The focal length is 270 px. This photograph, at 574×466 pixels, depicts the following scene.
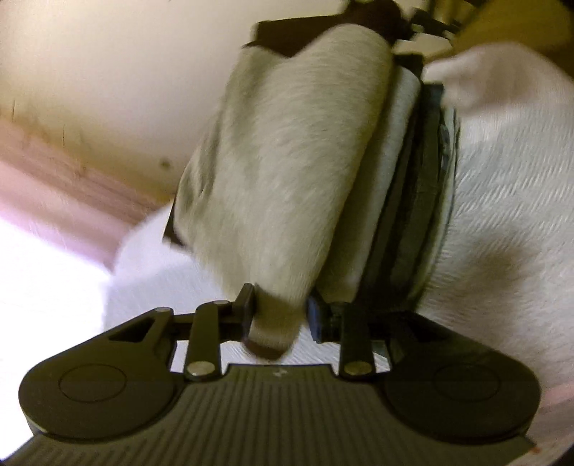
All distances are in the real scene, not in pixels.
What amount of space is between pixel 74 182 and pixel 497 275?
1901 mm

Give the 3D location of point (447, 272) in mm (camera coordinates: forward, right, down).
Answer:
(261, 184, 41)

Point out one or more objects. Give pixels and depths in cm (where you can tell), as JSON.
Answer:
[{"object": "white textured bedspread", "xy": [502, 200], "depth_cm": 23.1}, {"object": "grey-green sweater", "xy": [287, 172]}]

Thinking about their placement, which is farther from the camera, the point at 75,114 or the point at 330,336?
the point at 75,114

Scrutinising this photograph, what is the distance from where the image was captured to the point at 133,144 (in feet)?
4.577

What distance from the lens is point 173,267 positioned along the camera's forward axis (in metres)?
0.624

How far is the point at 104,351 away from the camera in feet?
0.190

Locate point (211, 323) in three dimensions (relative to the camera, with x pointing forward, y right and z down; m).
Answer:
(0.086, -0.026, 0.030)

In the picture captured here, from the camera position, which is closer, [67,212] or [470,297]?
[470,297]

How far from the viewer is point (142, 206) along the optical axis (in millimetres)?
1636

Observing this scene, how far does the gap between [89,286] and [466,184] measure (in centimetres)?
172.1

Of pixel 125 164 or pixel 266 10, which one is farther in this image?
pixel 125 164

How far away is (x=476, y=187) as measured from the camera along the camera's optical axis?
0.257 m

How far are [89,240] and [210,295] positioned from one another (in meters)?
1.281

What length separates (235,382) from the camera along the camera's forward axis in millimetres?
58

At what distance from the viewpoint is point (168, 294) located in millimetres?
607

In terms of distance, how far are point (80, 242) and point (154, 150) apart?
74.3cm

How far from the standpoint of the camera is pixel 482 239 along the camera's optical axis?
24.1 centimetres
